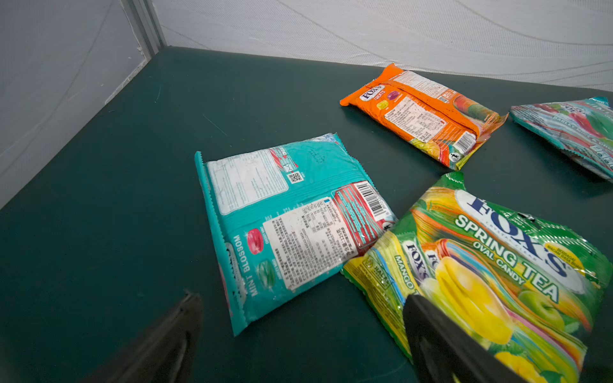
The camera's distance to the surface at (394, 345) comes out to 5.5 in.
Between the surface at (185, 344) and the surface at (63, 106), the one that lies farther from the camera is the surface at (63, 106).
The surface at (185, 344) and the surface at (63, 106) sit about 12.6 in from each other.
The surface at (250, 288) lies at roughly 5.4 in from the camera.
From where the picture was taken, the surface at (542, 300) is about 5.6 in away.
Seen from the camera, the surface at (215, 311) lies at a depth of 5.7 in.
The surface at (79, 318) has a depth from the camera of 5.4 in.
